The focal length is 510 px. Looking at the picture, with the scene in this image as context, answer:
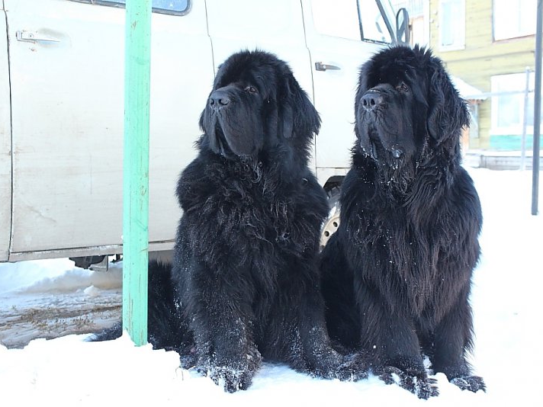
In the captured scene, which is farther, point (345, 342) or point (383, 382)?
point (345, 342)

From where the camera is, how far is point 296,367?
2393 millimetres

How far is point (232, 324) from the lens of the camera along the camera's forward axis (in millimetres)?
2225

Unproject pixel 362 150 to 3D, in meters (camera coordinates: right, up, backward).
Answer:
(0.44, 0.26, -2.45)

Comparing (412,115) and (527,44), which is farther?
(527,44)

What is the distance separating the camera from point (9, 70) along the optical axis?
8.52ft

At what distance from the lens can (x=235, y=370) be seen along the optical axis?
7.10 ft

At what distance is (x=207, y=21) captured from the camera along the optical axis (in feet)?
10.9

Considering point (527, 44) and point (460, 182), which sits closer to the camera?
point (460, 182)

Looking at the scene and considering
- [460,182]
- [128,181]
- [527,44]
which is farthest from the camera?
[527,44]

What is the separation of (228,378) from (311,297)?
1.75 feet

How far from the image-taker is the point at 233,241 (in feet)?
7.47

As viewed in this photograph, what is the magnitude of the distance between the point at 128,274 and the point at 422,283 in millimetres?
1283

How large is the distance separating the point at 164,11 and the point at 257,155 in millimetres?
1370

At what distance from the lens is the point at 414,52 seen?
7.99 ft

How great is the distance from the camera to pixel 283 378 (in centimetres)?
229

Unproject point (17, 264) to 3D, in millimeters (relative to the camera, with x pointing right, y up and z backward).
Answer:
(-2186, -521, -4402)

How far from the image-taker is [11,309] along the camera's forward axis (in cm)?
348

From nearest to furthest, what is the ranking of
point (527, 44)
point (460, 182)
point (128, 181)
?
point (128, 181), point (460, 182), point (527, 44)

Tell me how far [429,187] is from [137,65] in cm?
137

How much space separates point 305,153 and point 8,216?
1.57 meters

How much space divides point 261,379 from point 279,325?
0.27 meters

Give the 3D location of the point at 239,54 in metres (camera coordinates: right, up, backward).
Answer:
(-0.16, 0.75, -2.56)
